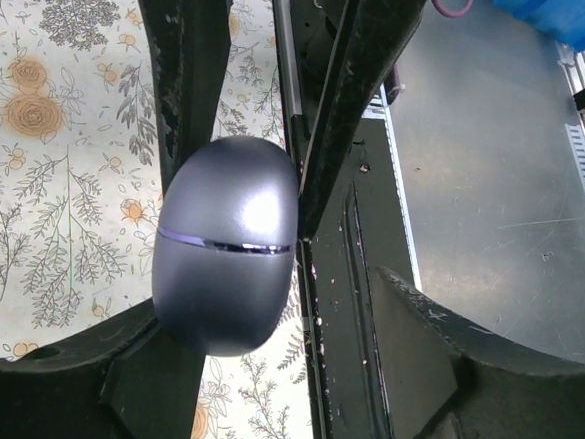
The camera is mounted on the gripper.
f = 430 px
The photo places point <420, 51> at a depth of 0.59 m.
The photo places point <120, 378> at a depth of 0.07 m.
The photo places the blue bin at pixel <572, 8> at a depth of 0.66 m.
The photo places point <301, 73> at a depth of 0.49 m.
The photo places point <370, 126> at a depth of 0.51 m.
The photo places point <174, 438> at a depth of 0.10 m.
